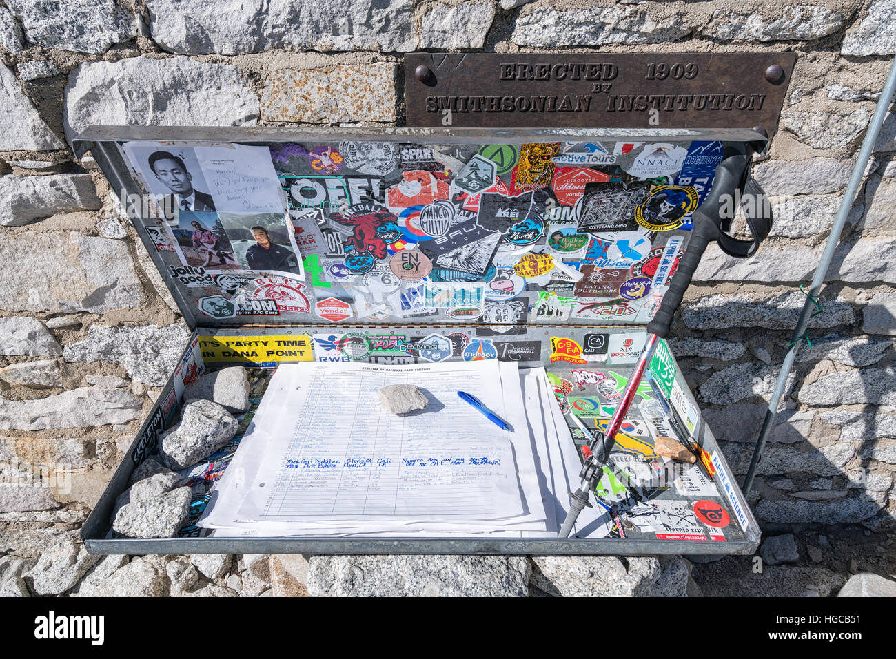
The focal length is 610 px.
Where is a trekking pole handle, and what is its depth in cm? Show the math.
Pixel: (702, 232)
Edge pixels: (656, 334), (744, 142)
Size in the image = sqrt((744 - 656)^2 + (334 - 142)^2) = 211 px
Actual size: about 28.4 cm
Depth = focal length * actual size / size in the image = 610 * 28.4 / 211 = 82.1 cm
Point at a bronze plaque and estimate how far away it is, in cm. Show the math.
Pixel: (597, 90)
Edge pixels: (406, 90), (786, 88)
Size in the image = sqrt((786 - 406)^2 + (90 - 88)^2) = 380 px
Actual size: about 59.5 cm
Depth = focal length * actual size / size in the image = 610 * 59.5 / 380 = 95.5 cm
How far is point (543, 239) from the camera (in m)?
0.961
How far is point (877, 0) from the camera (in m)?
0.939
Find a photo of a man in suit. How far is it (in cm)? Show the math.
Pixel: (178, 184)
Edge pixels: (152, 153), (200, 211)
Size in the image = sqrt((200 - 152)^2 + (211 - 153)^2) = 75 px
Actual size: about 11.2 cm
Depth = focal length * actual size / size in the image = 610 * 11.2 / 75 = 91.1 cm
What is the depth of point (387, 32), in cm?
93.4
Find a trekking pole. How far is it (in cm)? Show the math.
Pixel: (668, 309)
Edge pixels: (560, 534), (751, 145)
Size in the image = sqrt((751 - 560)^2 + (534 - 145)^2) = 433 px
Actual size: about 58.5 cm
Depth = focal length * actual size / size in the image = 610 * 58.5 / 433 = 82.4 cm
